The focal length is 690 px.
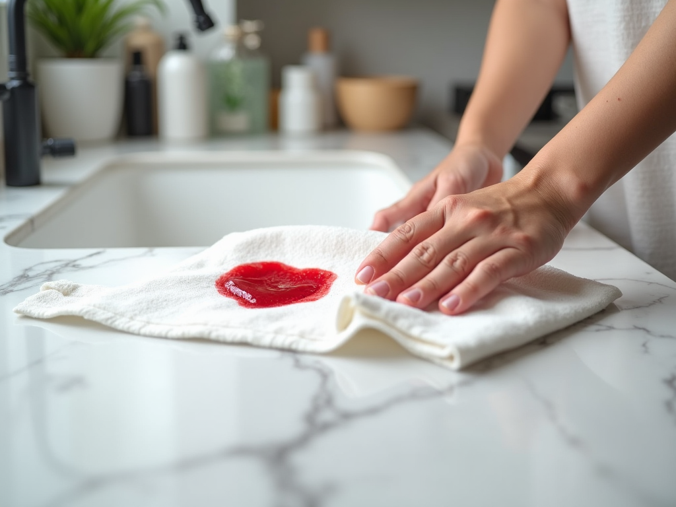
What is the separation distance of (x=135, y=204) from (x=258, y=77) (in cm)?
48

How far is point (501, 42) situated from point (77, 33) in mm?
950

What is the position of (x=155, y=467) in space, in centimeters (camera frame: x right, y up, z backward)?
(-10, -12, -38)

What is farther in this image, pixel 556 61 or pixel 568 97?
pixel 568 97

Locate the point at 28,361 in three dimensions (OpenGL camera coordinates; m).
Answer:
(-0.23, -0.08, -0.51)

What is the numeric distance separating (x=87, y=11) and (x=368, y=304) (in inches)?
49.1

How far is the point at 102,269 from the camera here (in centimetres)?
72

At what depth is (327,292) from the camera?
2.02 feet

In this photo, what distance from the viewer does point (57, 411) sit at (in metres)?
0.44

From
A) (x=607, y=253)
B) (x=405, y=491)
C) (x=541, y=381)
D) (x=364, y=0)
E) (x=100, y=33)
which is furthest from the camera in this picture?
(x=364, y=0)

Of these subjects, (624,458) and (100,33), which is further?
(100,33)

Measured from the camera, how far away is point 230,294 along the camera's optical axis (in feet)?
2.00

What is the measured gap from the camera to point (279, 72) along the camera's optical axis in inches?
76.3

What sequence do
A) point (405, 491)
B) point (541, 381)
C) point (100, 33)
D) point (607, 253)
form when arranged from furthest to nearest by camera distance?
point (100, 33)
point (607, 253)
point (541, 381)
point (405, 491)

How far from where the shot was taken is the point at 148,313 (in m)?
0.56

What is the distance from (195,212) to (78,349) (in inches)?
34.0

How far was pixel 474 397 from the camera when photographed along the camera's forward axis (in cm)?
46

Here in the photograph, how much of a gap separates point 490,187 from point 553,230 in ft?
0.24

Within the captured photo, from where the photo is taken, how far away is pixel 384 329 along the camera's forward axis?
50 cm

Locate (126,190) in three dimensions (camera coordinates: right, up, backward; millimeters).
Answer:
(-414, 123, -1350)

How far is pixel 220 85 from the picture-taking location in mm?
1648

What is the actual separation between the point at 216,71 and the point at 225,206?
0.42m
